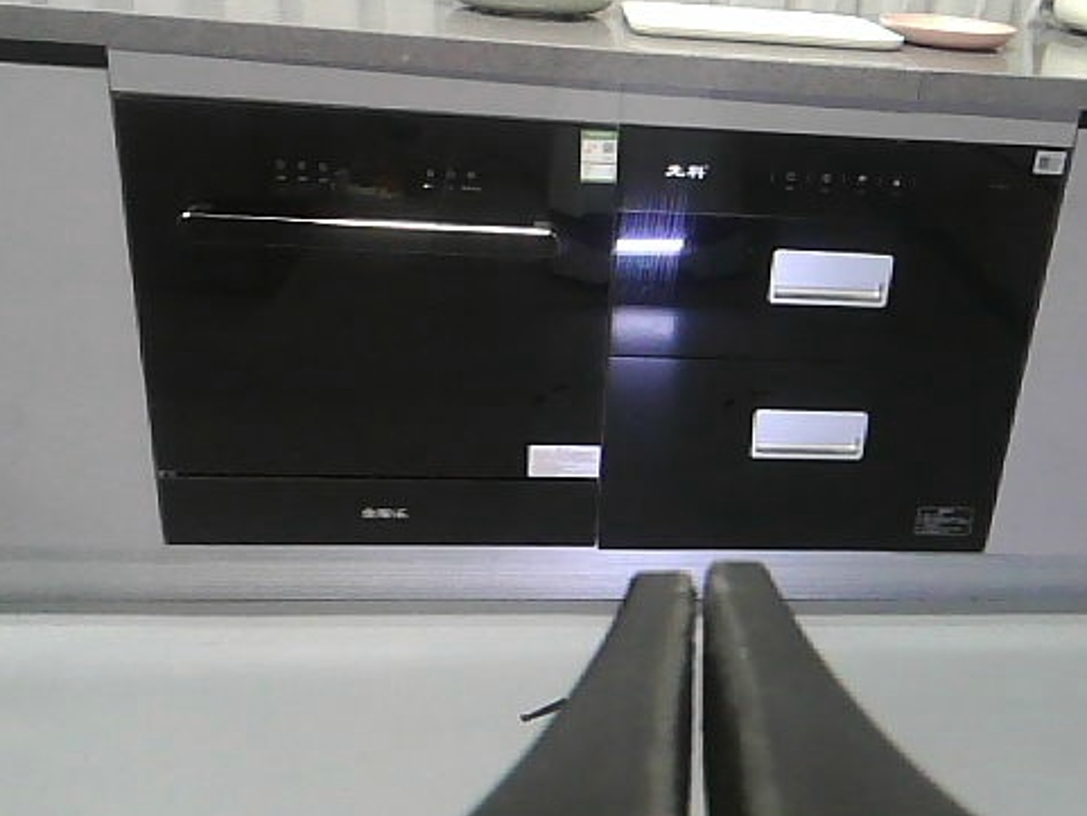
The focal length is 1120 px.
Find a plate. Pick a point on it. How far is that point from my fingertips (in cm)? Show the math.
Where the fingertips would meet: pixel (692, 638), depth ≈ 12.0 cm
Plate: pixel (945, 32), depth ≈ 155.8 cm
Forward = object depth − fingertip depth = 155.8 − 12.0 = 143.8 cm
Right of the fingertips ≈ 35.5 cm
Down from the fingertips ≈ -48.4 cm
Distance = √(forward² + right² + down²) = √(143.8² + 35.5² + (-48.4)²) = 155.8 cm
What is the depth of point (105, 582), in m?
1.570
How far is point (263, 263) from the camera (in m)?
1.396
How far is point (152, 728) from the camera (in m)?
1.384
